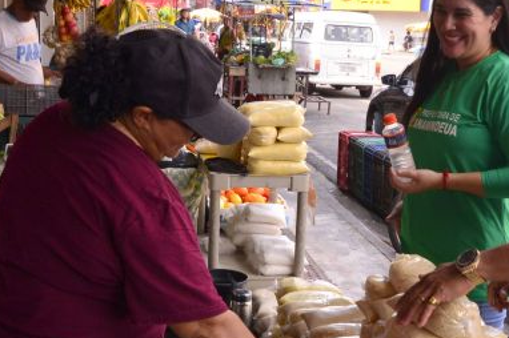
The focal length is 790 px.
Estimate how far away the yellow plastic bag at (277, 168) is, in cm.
437.5
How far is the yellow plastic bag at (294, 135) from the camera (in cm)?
439.5
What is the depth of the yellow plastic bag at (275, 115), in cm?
436.7
